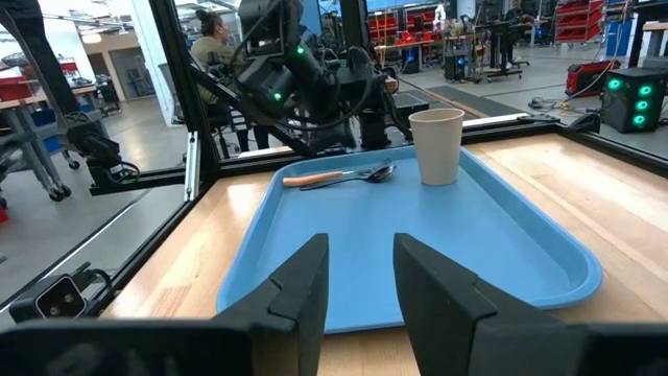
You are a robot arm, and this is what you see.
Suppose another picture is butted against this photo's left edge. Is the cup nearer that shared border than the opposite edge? no
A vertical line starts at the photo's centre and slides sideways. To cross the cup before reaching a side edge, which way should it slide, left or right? right
